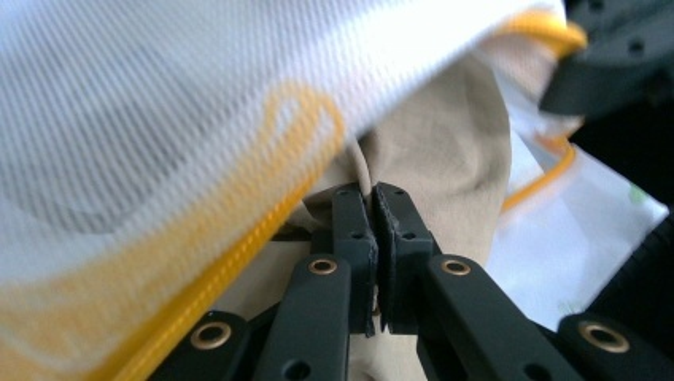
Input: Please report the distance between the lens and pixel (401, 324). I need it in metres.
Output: 0.079
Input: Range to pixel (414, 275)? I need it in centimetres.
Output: 7.8
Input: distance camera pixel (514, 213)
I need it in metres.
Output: 0.266
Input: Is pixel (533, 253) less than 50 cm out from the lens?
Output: Yes.
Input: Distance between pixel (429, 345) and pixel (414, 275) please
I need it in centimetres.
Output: 1.5
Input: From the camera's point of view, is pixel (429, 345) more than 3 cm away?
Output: Yes.
